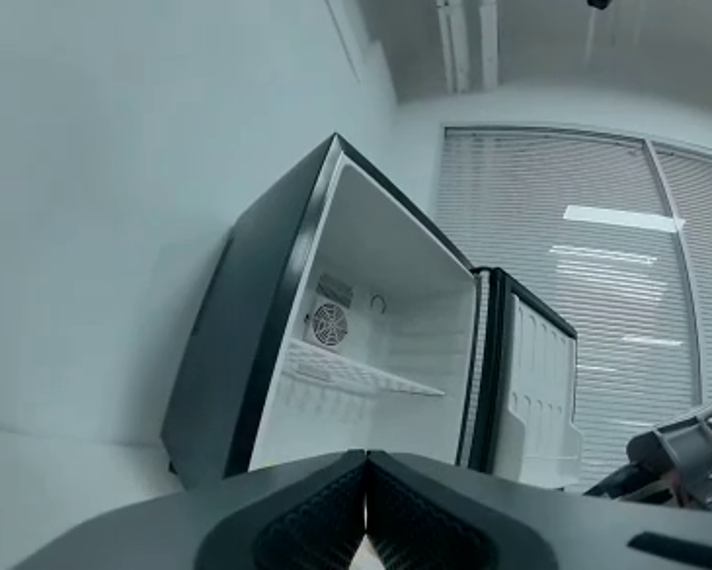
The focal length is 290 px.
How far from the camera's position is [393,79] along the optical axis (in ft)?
5.22

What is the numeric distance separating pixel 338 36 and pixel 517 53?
141.8 cm

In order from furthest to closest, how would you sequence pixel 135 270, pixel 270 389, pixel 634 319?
pixel 634 319 > pixel 135 270 > pixel 270 389

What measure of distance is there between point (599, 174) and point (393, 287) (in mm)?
1288

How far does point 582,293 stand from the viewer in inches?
38.81

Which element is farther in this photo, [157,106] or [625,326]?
[625,326]

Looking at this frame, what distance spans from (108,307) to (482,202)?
4.525ft

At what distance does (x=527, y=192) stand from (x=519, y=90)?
0.78 meters

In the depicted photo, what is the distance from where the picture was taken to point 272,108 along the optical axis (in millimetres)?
707

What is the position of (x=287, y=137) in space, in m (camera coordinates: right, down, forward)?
(-0.189, -0.410, 0.769)

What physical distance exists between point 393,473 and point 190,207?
58.2cm

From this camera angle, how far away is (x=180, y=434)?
0.34 m

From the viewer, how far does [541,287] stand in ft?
3.44

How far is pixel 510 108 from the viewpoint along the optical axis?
141.2cm

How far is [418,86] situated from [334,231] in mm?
1726

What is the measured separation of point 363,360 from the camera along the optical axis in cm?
62.3

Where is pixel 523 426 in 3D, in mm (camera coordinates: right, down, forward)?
(287, 240, 430)

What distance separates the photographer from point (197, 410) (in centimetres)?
31.8

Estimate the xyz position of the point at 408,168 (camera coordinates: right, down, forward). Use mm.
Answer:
(259, -580, 1412)

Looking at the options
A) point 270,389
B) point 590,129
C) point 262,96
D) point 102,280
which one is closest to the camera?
point 270,389

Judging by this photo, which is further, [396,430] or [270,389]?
[396,430]

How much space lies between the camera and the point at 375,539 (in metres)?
0.09

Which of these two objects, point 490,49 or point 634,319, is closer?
point 634,319
